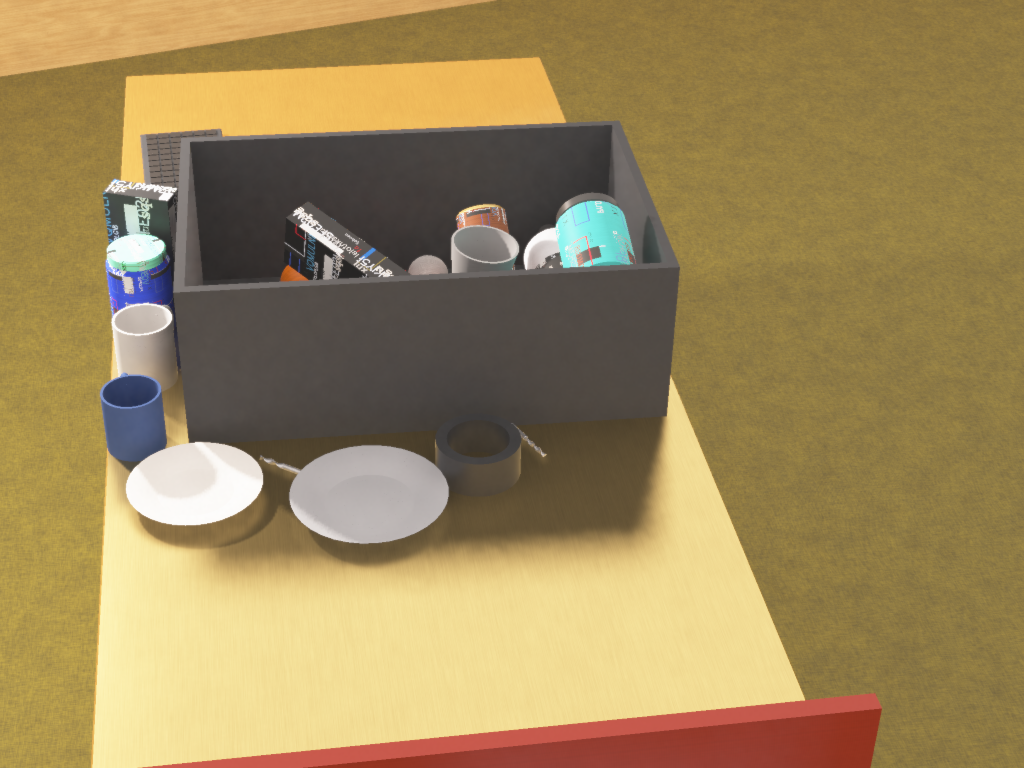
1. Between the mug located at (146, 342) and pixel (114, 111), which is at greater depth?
Pixel (114, 111) is the farther one.
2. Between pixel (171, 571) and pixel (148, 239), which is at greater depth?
Pixel (148, 239) is the farther one.
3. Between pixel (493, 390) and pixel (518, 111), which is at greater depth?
Pixel (518, 111) is the farther one.
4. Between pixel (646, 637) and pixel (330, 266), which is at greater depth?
Pixel (330, 266) is the farther one.
